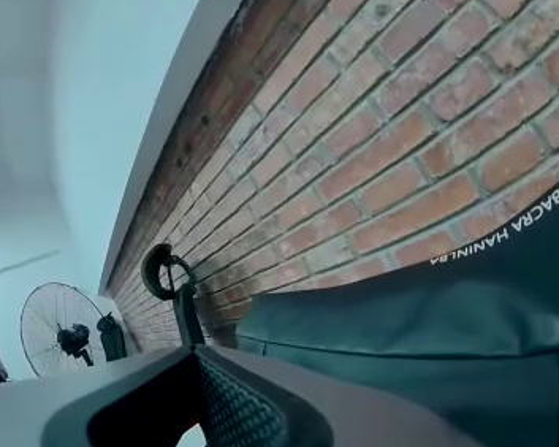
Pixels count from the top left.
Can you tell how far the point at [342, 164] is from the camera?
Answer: 45cm
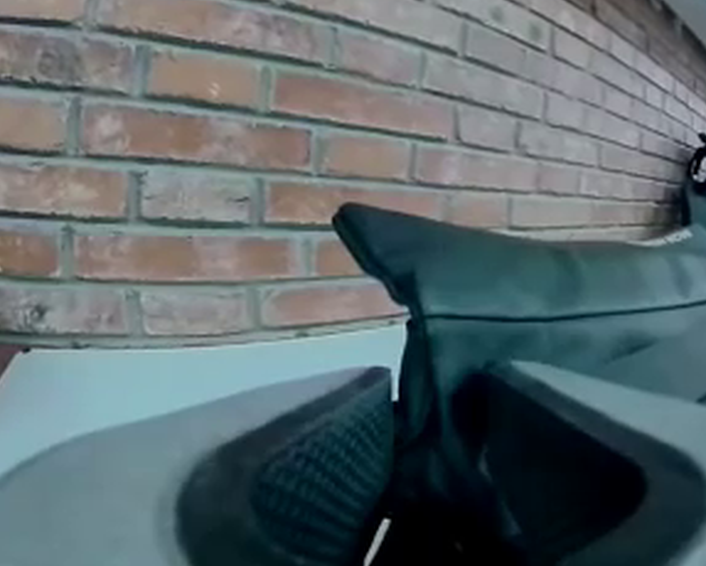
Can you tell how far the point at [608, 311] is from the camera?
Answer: 12cm
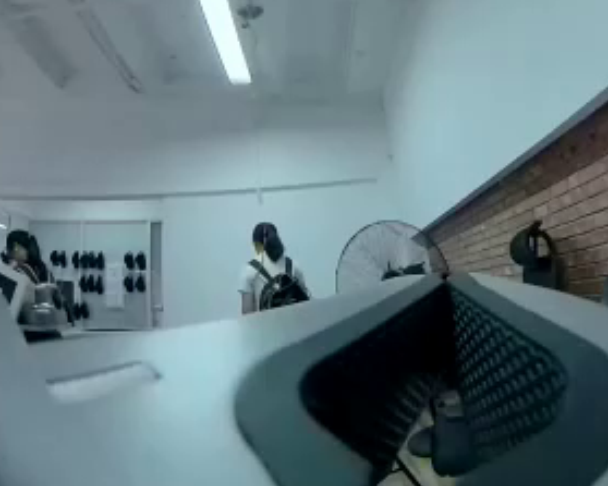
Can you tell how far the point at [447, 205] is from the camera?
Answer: 201cm
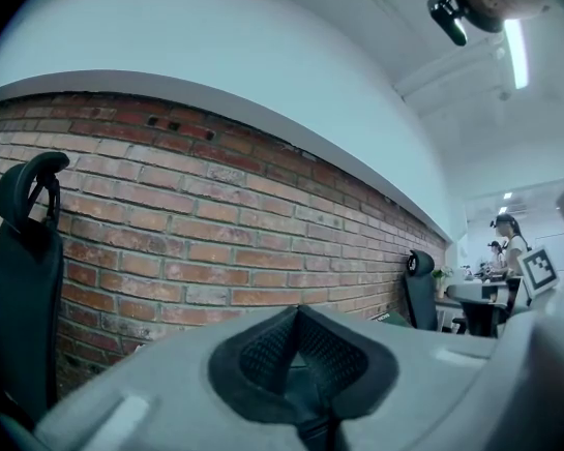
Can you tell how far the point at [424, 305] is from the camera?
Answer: 71cm
